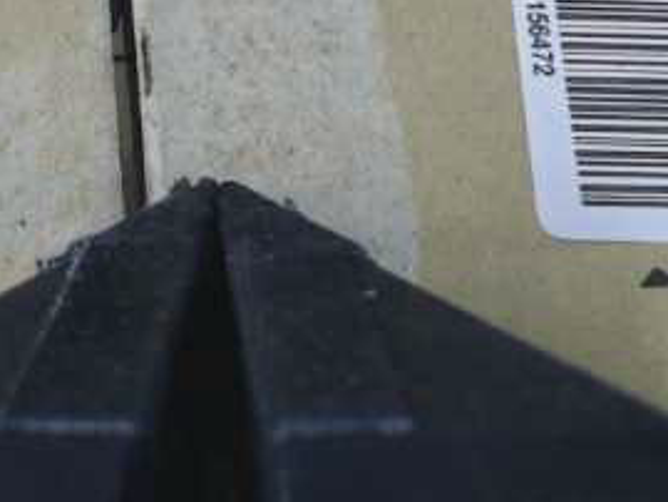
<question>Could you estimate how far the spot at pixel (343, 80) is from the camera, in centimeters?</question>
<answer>17.8cm</answer>
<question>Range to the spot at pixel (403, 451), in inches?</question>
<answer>3.7in</answer>
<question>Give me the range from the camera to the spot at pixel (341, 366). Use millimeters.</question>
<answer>108mm</answer>
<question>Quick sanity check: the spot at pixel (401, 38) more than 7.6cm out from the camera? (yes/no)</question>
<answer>yes</answer>
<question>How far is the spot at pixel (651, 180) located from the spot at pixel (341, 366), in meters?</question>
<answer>0.079m</answer>
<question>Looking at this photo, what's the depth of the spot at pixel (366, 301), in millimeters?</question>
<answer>119mm</answer>
